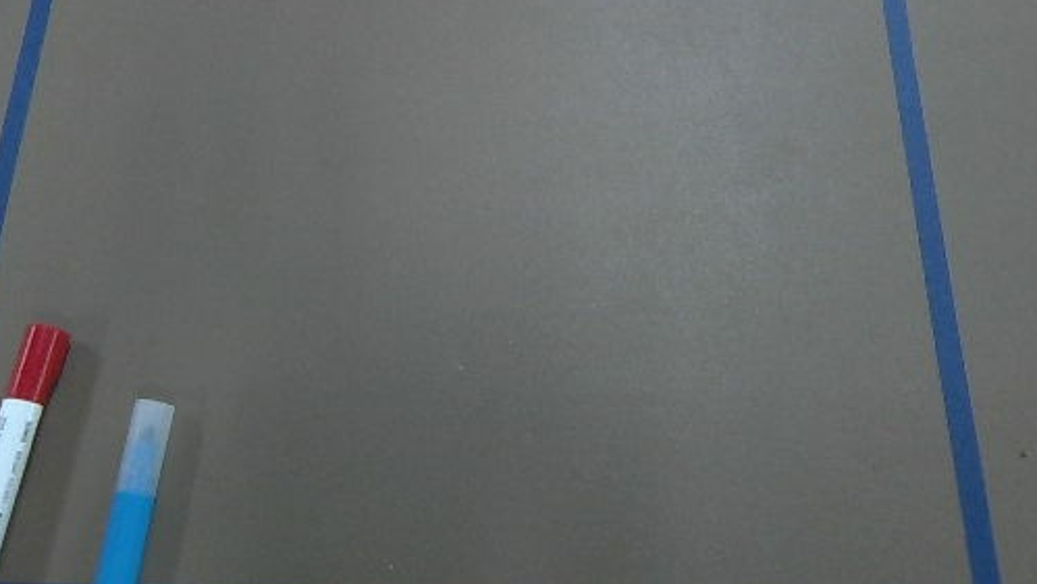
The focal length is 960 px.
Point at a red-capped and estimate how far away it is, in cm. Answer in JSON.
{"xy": [40, 364], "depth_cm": 38.2}
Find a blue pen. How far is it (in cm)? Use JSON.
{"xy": [150, 427], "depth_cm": 37.1}
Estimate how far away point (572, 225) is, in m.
0.405
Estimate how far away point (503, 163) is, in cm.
41.8
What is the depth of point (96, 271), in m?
0.407
